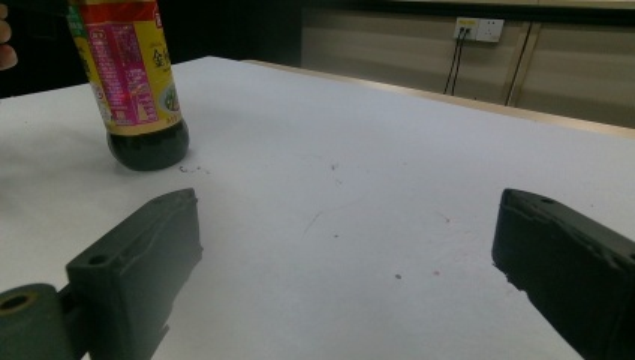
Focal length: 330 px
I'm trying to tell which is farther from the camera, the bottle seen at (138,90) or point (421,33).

point (421,33)

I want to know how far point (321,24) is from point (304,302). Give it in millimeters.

1743

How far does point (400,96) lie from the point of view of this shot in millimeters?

450

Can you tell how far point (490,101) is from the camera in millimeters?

1408

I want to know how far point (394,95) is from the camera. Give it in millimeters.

458

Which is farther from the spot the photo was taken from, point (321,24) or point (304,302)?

point (321,24)

